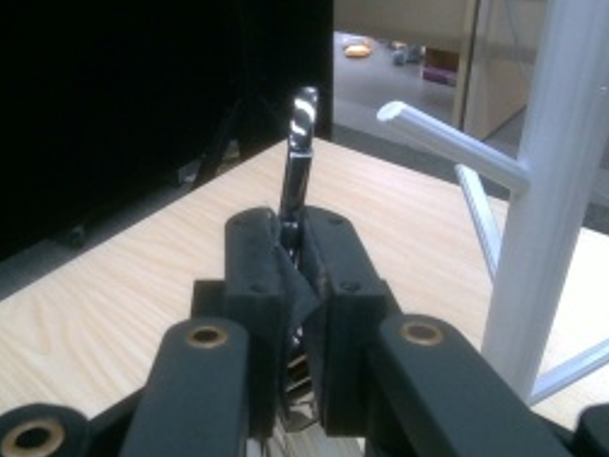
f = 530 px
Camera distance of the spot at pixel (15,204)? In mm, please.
1022 mm

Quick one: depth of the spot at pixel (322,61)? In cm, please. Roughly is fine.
137 cm

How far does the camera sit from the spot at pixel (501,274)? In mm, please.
180 mm

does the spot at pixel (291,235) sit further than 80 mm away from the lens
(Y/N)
Y

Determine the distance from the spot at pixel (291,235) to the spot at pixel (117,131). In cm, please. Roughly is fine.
114 cm

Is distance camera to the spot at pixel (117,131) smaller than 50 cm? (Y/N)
N

